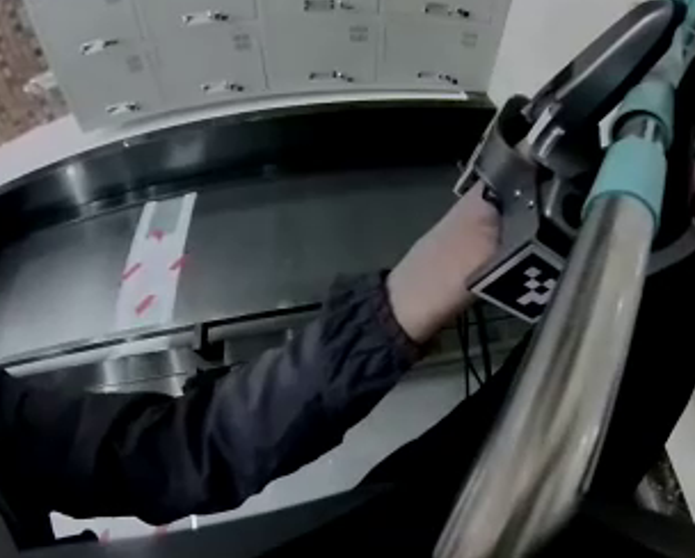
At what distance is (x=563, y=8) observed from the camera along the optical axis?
73.8 cm

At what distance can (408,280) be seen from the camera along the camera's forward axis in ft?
0.705

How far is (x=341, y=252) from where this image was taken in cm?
115.4

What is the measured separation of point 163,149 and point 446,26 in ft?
3.727

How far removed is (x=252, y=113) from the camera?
4.263 ft

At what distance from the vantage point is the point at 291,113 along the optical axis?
1.273 m

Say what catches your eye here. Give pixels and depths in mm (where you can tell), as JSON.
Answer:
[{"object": "metal pole", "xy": [563, 357]}, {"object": "dark counter", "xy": [184, 270], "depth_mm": 1178}]

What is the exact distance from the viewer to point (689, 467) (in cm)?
42.4

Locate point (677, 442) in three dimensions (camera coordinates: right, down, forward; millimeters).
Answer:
(693, 353, 467)

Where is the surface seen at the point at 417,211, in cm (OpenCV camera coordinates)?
(24.1, -24.6, 123.3)

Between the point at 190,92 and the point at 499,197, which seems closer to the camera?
the point at 499,197

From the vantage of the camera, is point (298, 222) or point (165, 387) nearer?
point (165, 387)

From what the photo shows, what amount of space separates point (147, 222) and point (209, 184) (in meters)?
0.274

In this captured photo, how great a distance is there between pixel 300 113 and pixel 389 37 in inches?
16.47

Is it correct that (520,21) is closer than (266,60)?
Yes

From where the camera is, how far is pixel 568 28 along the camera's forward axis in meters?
0.736

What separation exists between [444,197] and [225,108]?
91.6 centimetres

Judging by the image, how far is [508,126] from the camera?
0.596ft
